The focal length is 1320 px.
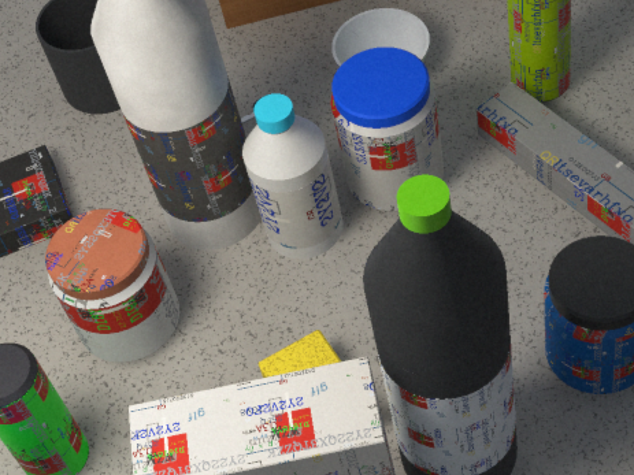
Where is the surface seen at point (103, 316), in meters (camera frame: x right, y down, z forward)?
(-0.166, 0.062, 1.022)

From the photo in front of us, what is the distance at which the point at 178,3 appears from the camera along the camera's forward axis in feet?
3.123

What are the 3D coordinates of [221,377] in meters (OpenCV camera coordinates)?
(-0.077, 0.113, 1.060)

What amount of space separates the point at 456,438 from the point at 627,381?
0.174m

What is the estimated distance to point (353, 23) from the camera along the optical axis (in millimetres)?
1235

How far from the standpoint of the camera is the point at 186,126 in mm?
1015

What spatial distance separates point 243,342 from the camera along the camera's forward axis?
107.7 centimetres

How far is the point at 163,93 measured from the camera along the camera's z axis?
0.983 meters

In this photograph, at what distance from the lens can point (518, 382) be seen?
1016 millimetres

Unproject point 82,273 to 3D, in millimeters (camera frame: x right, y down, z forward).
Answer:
(-179, 27, 1010)

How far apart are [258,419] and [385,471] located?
3.42 inches

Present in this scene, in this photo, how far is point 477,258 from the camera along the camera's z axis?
77.4 centimetres

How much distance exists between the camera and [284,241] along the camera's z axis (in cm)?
110.3

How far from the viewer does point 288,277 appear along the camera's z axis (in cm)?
110.9
